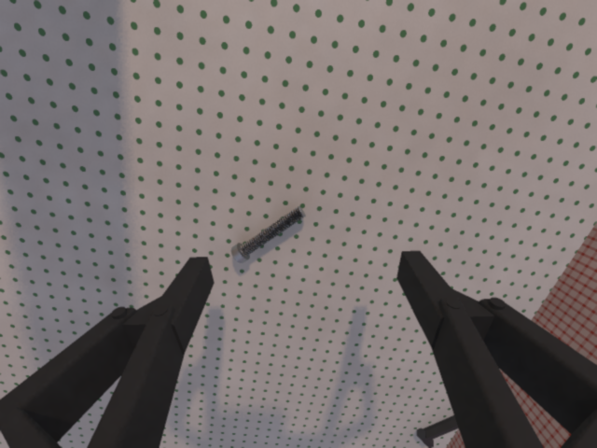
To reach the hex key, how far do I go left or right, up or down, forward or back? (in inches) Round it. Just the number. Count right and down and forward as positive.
[5, 8, 1]

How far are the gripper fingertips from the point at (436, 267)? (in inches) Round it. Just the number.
4

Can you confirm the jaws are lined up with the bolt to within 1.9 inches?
Yep

